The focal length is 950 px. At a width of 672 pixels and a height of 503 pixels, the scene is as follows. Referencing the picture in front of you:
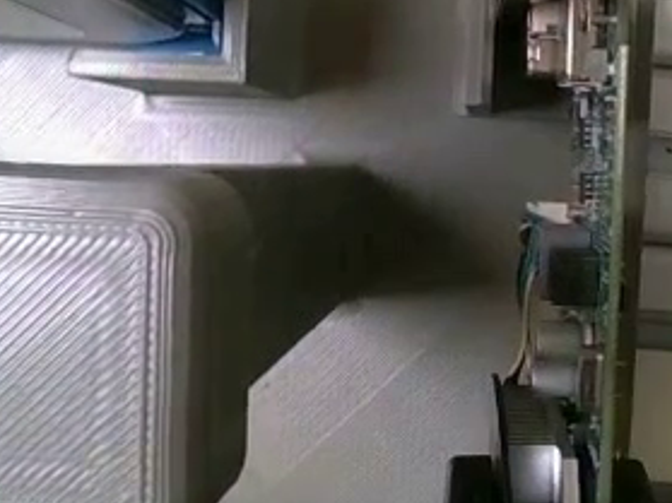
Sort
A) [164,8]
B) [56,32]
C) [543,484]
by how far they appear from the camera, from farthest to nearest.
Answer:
[56,32] → [164,8] → [543,484]

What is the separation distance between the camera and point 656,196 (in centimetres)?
20.7

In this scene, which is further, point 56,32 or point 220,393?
point 56,32

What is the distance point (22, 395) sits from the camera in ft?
0.244

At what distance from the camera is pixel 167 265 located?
0.240 feet

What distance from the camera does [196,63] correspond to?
0.176 metres

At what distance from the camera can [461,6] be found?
0.670ft

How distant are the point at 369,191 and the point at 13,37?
0.272 ft

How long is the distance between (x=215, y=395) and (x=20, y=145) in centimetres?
15.9

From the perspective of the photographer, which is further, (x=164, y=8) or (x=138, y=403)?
(x=164, y=8)

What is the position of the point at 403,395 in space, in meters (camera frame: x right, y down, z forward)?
(0.015, 0.032, 0.213)

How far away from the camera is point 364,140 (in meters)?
0.210

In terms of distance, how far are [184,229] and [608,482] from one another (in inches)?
3.38

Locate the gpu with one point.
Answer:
[600,191]

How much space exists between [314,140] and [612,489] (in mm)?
107

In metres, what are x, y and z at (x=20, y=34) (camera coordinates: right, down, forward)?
(-0.065, -0.045, 0.206)

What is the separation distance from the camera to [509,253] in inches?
8.13

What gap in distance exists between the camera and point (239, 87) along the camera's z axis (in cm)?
18.2
